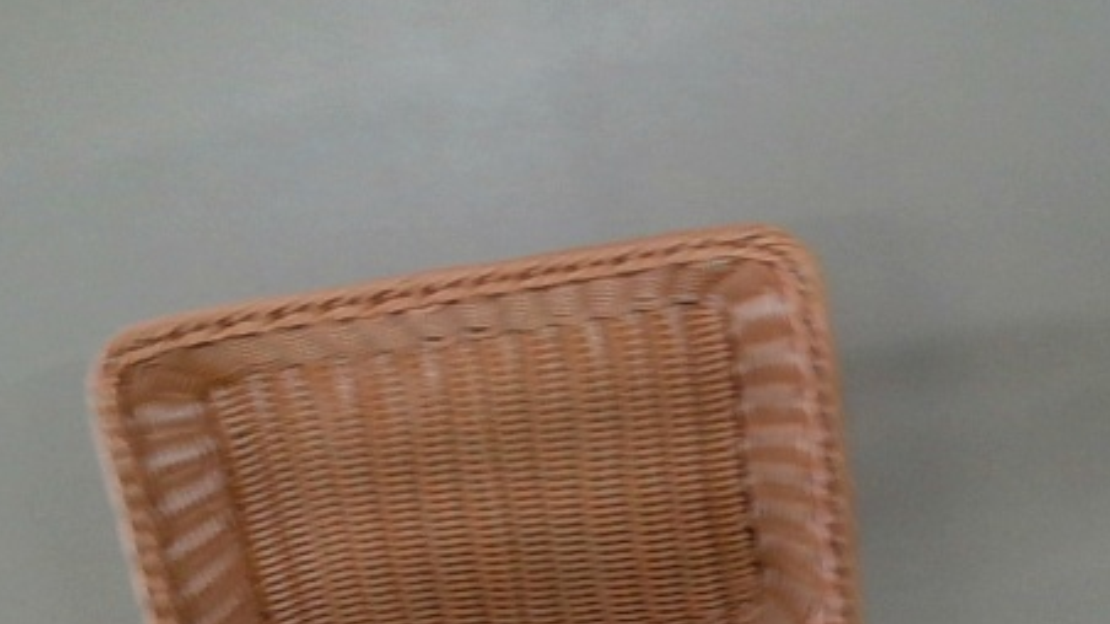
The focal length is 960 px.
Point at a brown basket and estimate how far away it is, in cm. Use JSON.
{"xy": [512, 509], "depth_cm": 51.0}
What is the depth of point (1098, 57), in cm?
47.3
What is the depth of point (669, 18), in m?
0.47
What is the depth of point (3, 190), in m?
0.48
